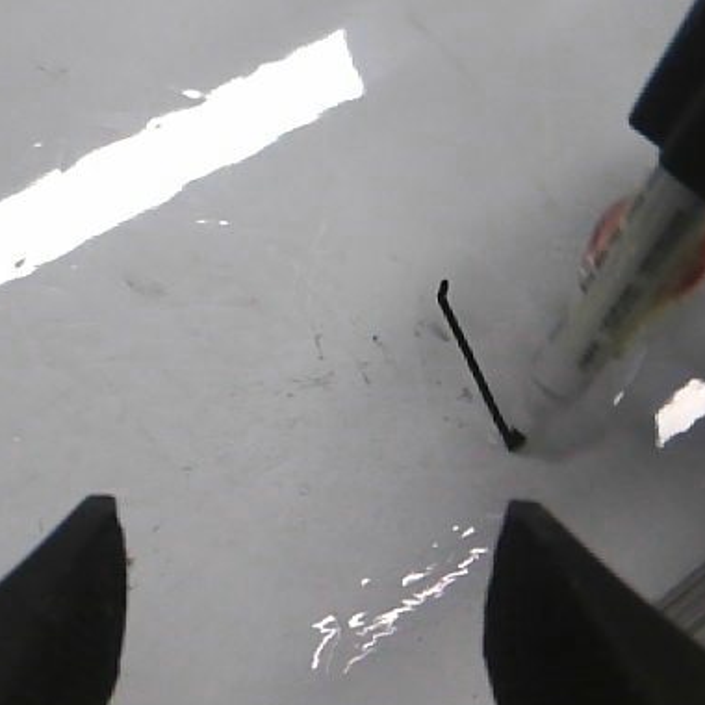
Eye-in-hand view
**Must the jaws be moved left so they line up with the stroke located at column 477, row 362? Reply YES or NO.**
NO

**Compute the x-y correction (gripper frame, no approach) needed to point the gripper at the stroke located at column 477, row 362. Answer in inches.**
right: 2.0 inches; down: 1.4 inches

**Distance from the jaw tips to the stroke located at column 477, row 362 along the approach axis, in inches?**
5.5 inches

